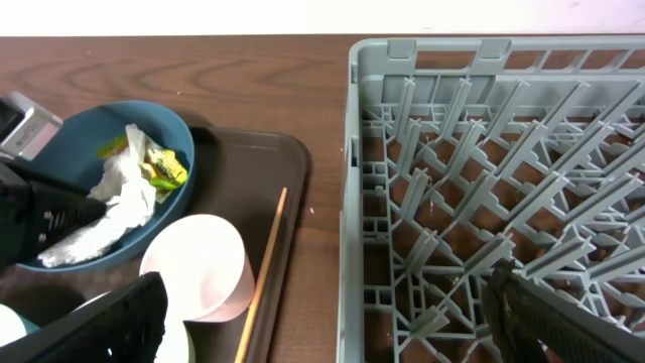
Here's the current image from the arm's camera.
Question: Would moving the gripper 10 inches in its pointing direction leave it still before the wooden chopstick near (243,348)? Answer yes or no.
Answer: No.

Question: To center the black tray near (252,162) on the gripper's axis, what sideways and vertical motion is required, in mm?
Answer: 80 millimeters to the left, 70 millimeters down.

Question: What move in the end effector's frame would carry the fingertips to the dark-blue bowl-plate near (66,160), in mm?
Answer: 287 millimeters to the left, 61 millimeters down, 266 millimeters forward.

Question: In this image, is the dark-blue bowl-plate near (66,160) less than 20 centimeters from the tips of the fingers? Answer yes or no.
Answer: No.

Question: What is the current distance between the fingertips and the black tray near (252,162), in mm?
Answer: 304 millimeters.

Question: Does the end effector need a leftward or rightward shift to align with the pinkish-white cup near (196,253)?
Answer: Left.

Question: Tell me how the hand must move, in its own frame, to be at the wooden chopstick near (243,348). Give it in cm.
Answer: 6.5 centimeters to the left, 17.2 centimeters down, 11.8 centimeters forward.

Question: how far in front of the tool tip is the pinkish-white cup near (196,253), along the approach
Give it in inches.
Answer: 4.9 inches.

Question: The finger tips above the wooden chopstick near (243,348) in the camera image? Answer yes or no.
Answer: Yes.

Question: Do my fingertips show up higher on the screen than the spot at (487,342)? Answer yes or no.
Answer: Yes.

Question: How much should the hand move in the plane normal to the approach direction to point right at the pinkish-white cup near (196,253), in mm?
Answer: 92 millimeters to the left, 78 millimeters down.

